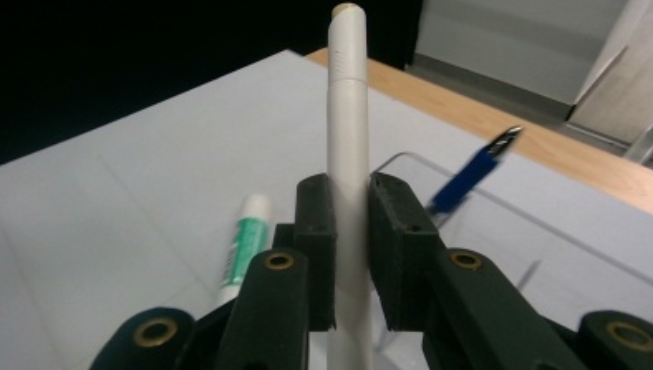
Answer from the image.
Point to the blue pen, then give the depth in cm. Write "not visible" for anything that's not in the picture.
Answer:
x=471, y=171, 17.3 cm
hey which is further back, pixel x=340, y=133 or pixel x=428, y=37
Answer:
pixel x=428, y=37
quick check: pixel x=189, y=228 or pixel x=395, y=160 closer to cam?
Answer:
pixel x=395, y=160
